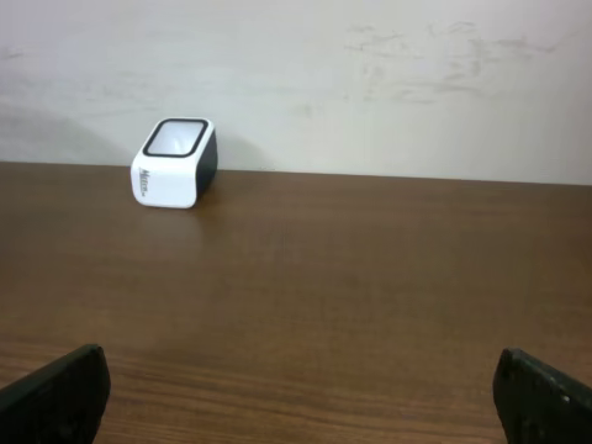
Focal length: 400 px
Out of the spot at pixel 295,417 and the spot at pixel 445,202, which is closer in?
the spot at pixel 295,417
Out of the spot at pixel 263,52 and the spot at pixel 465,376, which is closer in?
the spot at pixel 465,376
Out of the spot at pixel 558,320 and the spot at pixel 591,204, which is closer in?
the spot at pixel 558,320
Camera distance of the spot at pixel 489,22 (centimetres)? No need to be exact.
50 cm
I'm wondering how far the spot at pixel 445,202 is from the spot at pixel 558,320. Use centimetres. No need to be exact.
23 cm
